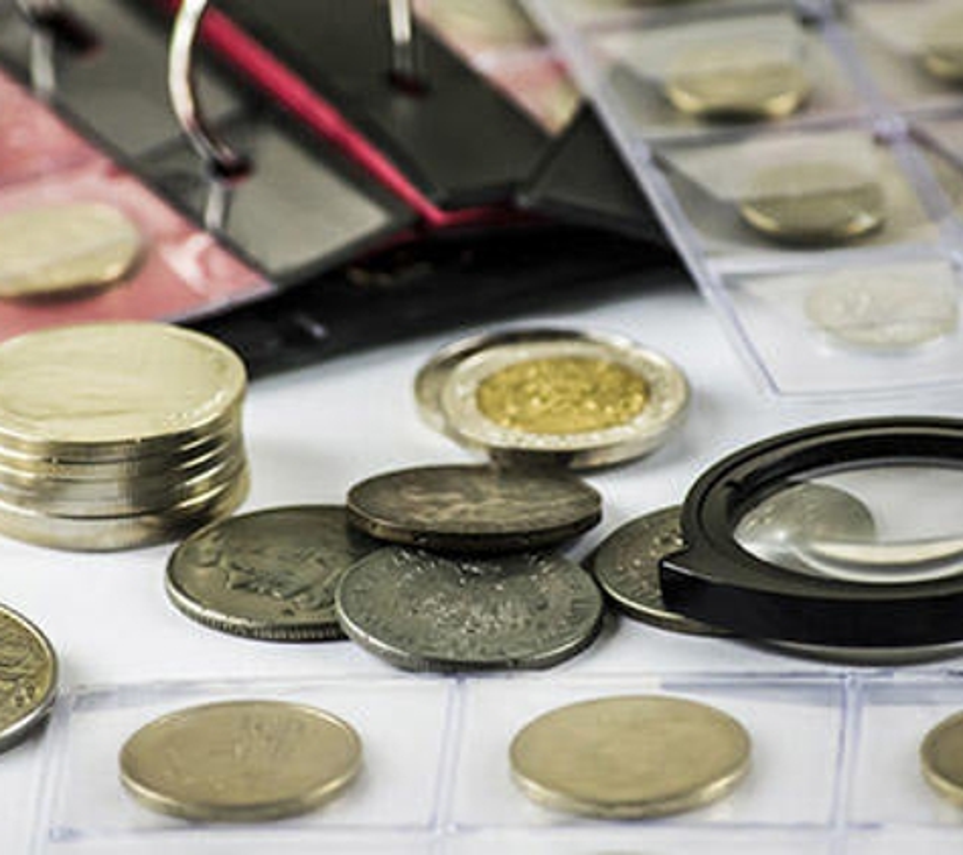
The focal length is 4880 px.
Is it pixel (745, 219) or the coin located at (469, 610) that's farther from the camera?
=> pixel (745, 219)
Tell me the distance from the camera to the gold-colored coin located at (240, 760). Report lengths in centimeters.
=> roughly 49.1 cm
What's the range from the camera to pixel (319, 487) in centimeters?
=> roughly 55.6 cm
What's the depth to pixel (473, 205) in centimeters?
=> roughly 59.3 cm
